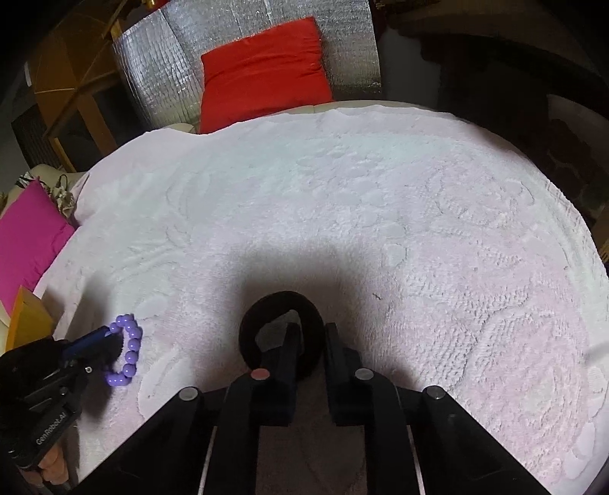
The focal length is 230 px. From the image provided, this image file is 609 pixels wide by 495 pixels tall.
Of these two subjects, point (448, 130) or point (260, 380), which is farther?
point (448, 130)

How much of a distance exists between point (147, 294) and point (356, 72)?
0.876 m

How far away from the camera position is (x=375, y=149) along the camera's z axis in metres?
0.217

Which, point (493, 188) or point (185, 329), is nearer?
point (185, 329)

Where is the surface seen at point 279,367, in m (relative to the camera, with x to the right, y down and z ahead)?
(-0.011, 0.038, 0.083)

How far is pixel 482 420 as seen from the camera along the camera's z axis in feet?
0.233

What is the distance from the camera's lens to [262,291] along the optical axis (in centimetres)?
14.1

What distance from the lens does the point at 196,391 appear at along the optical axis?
0.066 meters

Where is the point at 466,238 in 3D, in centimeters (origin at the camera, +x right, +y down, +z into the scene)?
(10.8, -2.1, 13.3)

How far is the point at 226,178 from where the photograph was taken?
9.43 inches

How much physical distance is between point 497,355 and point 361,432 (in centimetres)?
8.1

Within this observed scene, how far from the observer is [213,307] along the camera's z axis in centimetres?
13.9

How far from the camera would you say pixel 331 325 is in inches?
4.62

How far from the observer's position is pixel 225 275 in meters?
0.152

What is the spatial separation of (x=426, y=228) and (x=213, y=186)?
0.709ft

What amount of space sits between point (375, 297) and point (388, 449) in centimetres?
8.7

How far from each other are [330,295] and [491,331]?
97mm

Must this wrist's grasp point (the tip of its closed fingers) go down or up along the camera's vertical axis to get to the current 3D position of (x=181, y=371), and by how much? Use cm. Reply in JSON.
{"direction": "down", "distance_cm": 2.5}

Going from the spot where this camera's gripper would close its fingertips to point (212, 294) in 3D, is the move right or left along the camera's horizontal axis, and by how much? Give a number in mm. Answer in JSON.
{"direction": "left", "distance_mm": 64}

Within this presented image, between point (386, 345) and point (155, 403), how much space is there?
0.141m

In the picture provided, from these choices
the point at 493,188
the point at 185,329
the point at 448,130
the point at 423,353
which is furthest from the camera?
the point at 448,130

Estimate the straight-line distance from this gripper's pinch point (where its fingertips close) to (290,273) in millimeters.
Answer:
39

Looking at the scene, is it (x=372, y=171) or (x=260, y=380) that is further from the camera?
(x=372, y=171)

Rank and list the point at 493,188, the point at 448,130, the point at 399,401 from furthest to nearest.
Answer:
the point at 448,130
the point at 493,188
the point at 399,401

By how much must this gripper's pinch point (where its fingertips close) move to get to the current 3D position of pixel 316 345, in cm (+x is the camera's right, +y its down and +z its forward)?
(0.3, 0.2, -1.6)

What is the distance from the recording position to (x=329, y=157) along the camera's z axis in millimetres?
222

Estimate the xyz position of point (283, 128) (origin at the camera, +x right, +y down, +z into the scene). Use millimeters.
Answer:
(-37, -213, 310)
